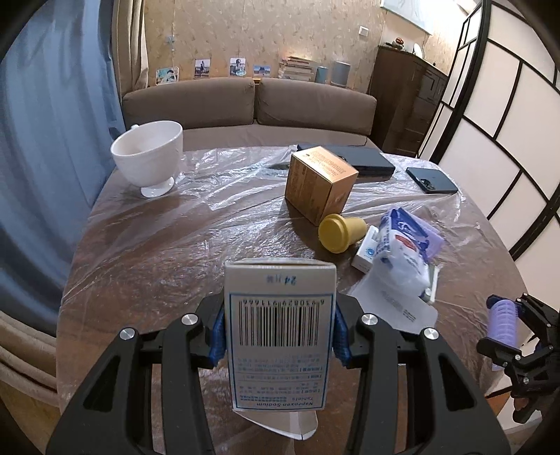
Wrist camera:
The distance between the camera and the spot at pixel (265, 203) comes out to 0.237 metres.
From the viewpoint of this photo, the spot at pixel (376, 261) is 0.149 metres away.
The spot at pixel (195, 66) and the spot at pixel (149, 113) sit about 0.494 metres from each other.
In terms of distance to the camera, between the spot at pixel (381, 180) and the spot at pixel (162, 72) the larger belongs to the spot at pixel (162, 72).
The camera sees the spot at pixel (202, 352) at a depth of 0.062 metres.
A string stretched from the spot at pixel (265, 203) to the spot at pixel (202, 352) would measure 0.189 metres.
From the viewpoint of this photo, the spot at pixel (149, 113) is 1.105 metres away.
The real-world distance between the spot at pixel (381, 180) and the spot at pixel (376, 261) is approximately 0.205 metres.
